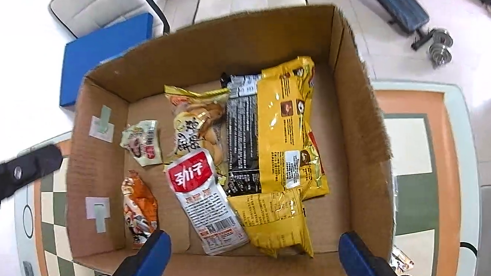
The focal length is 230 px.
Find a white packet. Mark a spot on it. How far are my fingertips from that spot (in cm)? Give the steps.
Where the fingertips would meet: at (256, 232), depth ≈ 12.9 cm
White packet: at (192, 174), depth ≈ 27.0 cm
Ahead = object depth - fingertip depth = 27.0 - 12.9 = 14.1 cm
Right of the fingertips ≈ -7.6 cm
Down from the fingertips ≈ -3.0 cm
Distance = sqrt(ahead^2 + right^2 + down^2) = sqrt(14.1^2 + (-7.6)^2 + (-3.0)^2) = 16.3 cm
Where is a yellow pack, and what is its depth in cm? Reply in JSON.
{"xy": [289, 161], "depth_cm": 24.1}
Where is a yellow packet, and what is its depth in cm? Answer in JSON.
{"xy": [273, 218], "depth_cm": 22.4}
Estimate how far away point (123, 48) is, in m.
0.67
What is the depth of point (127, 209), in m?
0.28
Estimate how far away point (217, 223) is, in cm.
27.4
